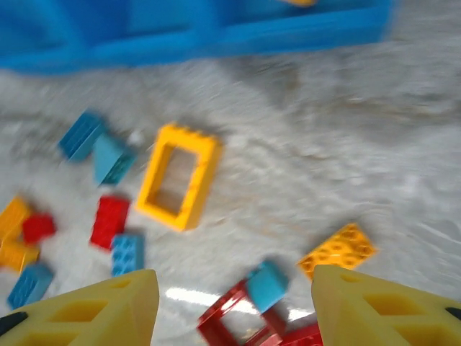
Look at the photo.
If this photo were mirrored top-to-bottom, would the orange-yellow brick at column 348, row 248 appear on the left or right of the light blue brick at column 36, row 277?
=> right
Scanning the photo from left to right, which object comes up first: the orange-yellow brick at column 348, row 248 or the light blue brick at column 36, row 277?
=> the light blue brick
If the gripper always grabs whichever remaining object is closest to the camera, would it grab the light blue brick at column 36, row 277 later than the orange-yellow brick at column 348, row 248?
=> yes
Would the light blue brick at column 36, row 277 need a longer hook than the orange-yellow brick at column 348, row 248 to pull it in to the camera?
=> yes
